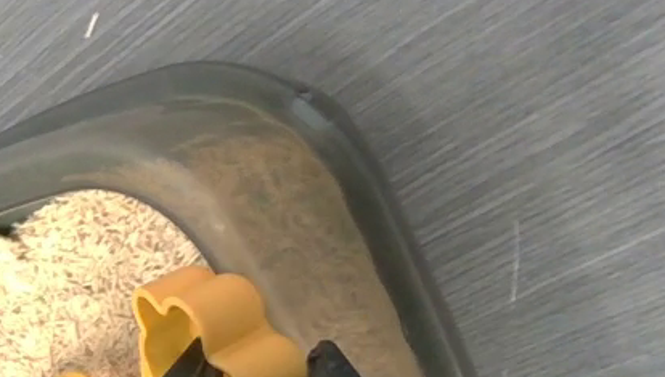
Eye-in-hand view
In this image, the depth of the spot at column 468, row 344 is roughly 0.249m.
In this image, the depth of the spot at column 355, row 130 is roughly 0.261m.
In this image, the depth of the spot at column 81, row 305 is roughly 0.275m.
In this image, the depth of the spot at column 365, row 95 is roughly 0.260m.
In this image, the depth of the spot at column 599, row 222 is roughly 0.237m.
